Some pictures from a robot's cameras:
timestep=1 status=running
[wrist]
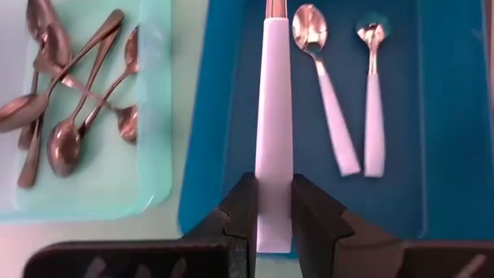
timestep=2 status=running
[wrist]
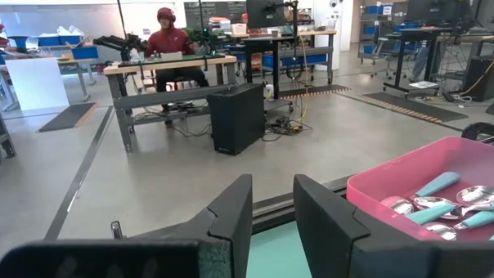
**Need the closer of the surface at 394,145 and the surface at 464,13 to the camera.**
surface at 394,145

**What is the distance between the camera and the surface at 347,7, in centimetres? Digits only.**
580.8

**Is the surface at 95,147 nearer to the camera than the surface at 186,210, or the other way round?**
surface at 186,210

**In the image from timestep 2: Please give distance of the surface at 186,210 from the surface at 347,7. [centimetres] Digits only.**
588.4

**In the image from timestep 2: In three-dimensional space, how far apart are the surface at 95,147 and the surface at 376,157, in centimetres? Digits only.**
290.5

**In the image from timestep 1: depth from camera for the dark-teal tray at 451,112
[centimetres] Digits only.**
18.7

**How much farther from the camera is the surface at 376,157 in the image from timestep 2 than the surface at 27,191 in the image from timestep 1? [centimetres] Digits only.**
206.3

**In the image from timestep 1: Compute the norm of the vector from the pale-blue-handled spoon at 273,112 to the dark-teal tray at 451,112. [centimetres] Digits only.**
15.7

